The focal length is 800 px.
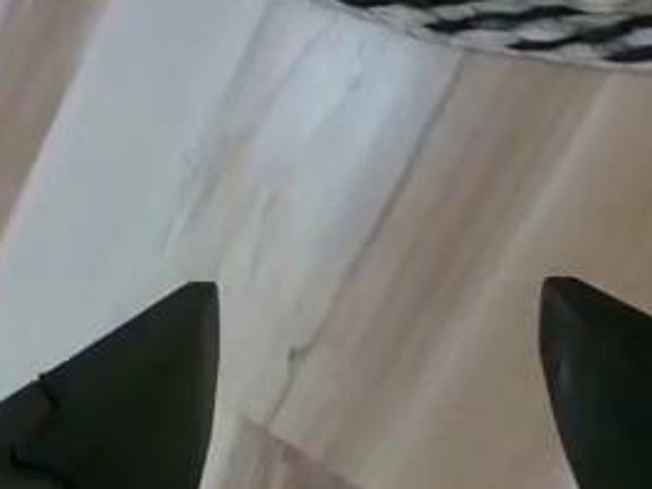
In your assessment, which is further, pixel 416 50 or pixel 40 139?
pixel 40 139

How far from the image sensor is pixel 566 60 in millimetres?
195

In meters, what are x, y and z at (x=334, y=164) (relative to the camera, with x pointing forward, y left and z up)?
(0.215, -0.002, 0.022)

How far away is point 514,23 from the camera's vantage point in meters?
0.195

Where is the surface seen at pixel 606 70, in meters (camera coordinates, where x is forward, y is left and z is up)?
(0.195, -0.069, 0.043)

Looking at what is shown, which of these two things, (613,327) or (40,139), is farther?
(40,139)

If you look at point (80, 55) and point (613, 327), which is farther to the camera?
point (80, 55)

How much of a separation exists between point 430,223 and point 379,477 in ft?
0.236

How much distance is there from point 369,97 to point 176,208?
0.064 metres

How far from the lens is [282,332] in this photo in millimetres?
226

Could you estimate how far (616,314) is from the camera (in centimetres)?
9.3

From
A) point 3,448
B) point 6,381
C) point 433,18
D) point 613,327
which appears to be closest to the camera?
point 3,448

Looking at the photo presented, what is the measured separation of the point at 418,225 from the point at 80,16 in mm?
115

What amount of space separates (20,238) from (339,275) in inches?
3.91

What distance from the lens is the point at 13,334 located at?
0.247m

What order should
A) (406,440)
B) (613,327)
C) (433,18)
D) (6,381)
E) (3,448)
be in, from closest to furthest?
(3,448)
(613,327)
(433,18)
(406,440)
(6,381)

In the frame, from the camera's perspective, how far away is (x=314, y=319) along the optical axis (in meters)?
0.223

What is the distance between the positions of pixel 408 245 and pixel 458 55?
0.168 feet

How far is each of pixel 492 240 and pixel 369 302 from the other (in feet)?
0.121

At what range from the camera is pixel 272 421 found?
0.756ft

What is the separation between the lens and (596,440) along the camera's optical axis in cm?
9.3

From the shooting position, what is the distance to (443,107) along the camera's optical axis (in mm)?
207

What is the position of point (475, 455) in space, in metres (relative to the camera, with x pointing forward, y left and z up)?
(0.218, -0.040, -0.056)
